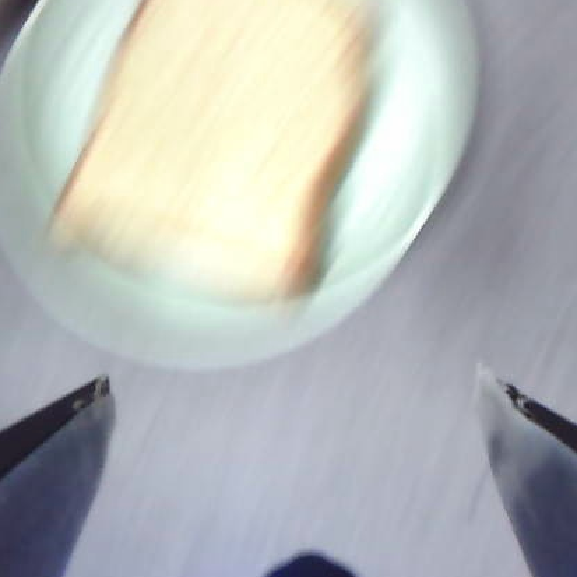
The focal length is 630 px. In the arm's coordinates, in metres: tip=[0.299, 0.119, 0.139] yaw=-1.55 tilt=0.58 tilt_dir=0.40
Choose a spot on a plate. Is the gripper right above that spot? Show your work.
Plate: at (429, 206)
Where the gripper would land: (371, 386)
Gap right in the picture ~ 0.025 m
Gap up in the picture ~ 0.066 m
Picture right, in the arm's axes = (cos(yaw), sin(yaw)) = (cos(-1.55), sin(-1.55)) = (0.021, -1.000)
Picture up, in the arm's axes = (-sin(yaw), cos(yaw)) = (1.000, 0.021)
Move = gap right * picture right + gap up * picture up = 0.025 * (0.021, -1.000) + 0.066 * (1.000, 0.021) = (0.067, -0.024) m
Target = tip + move = (0.299, 0.119) + (0.067, -0.024) = (0.366, 0.095) m
Length of the move = sqrt(0.067**2 + (-0.024)**2) = 0.071 m
Lined up (within 0.02 m)? 0.071 >= 0.02, so no
